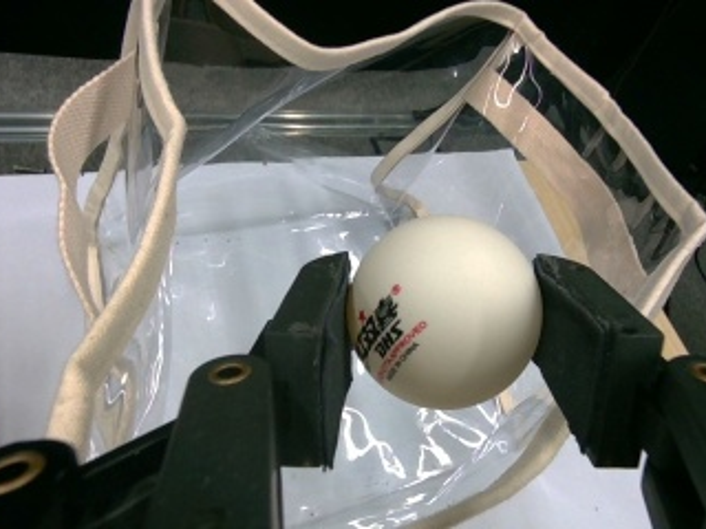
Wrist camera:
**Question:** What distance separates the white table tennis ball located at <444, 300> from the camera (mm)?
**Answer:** ~84mm

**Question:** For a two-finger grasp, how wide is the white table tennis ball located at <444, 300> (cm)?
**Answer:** ~3.6cm

